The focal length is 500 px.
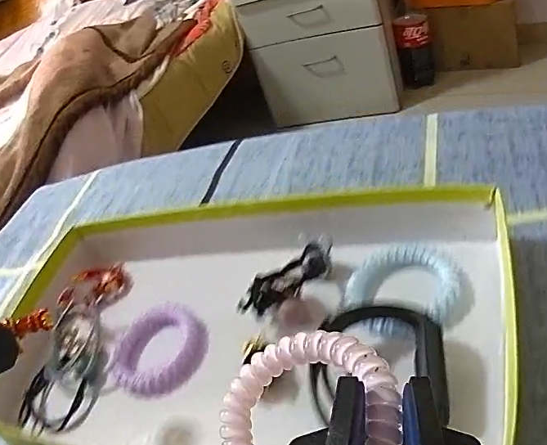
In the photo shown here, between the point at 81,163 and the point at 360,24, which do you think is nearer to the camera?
the point at 81,163

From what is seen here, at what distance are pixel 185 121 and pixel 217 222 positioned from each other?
900mm

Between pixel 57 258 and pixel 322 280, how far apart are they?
0.183 meters

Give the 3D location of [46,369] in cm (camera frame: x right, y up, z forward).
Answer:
(-13.9, -8.2, 26.9)

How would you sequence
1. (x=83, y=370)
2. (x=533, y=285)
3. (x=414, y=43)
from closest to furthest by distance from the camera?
(x=533, y=285)
(x=83, y=370)
(x=414, y=43)

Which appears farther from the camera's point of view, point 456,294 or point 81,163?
point 81,163

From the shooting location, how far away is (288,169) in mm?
340

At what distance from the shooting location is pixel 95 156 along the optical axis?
825 mm

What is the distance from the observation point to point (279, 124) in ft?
4.912

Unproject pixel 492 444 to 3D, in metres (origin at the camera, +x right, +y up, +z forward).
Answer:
(0.078, -0.081, 0.159)

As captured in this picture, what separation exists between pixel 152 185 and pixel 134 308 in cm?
13.5

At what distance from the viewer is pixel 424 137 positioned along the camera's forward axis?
0.320 metres

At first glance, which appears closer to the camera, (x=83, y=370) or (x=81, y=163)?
(x=83, y=370)

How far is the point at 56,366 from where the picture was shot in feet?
0.878

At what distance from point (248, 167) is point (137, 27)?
3.646 feet

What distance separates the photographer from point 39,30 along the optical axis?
169.1 centimetres

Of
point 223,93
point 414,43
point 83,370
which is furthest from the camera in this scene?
point 223,93

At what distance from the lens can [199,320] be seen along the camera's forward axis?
263 millimetres

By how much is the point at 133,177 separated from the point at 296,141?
149 mm

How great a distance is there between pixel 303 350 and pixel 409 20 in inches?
54.82

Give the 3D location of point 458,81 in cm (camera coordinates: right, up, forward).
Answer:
(53.8, 43.6, 140.5)

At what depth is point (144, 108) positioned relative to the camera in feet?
3.349

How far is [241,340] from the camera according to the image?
0.241 meters
